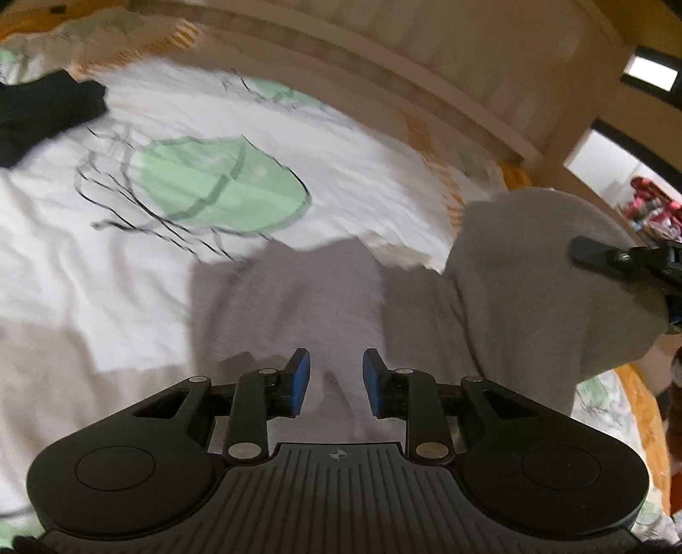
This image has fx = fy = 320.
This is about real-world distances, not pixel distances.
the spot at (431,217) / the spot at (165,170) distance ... 410 millimeters
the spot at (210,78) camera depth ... 573 millimeters
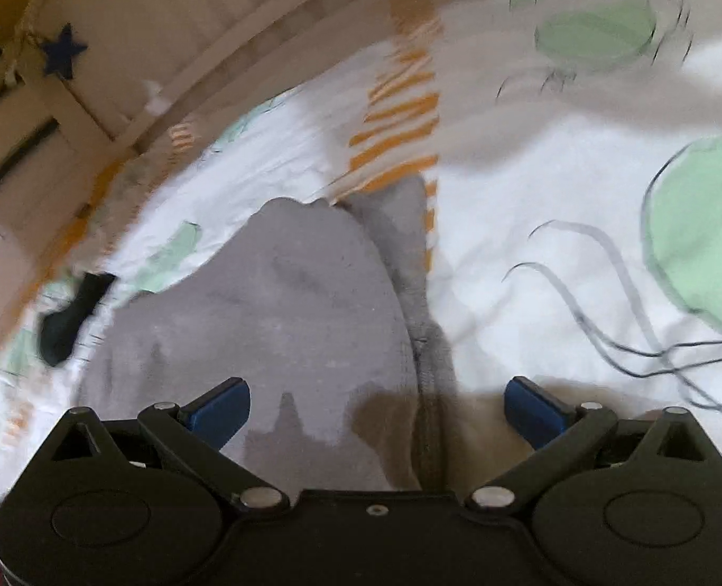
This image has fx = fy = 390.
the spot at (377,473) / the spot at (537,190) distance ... 157 millimeters
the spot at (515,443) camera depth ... 118 millimeters
